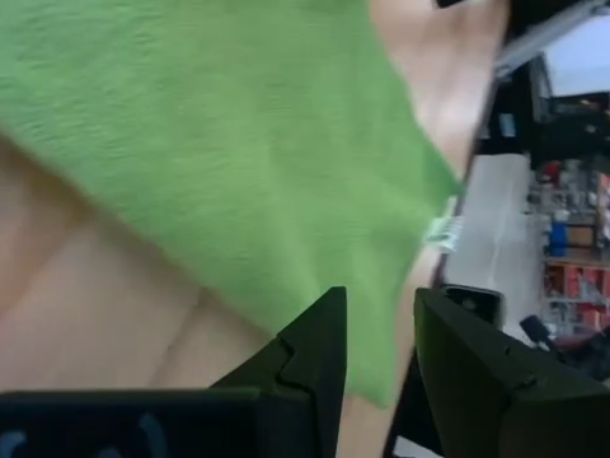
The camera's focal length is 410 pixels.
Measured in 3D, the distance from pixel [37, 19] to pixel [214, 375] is 114 mm.
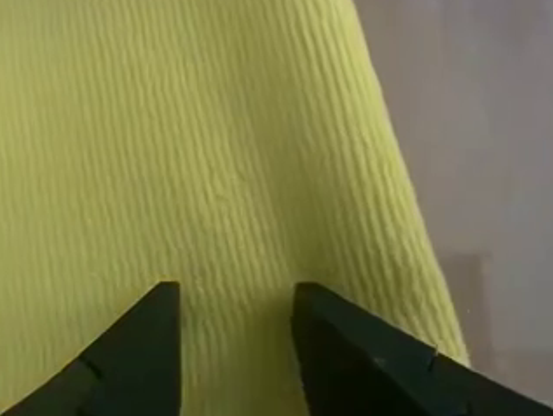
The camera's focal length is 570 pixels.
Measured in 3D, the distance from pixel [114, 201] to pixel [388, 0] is 78 mm.
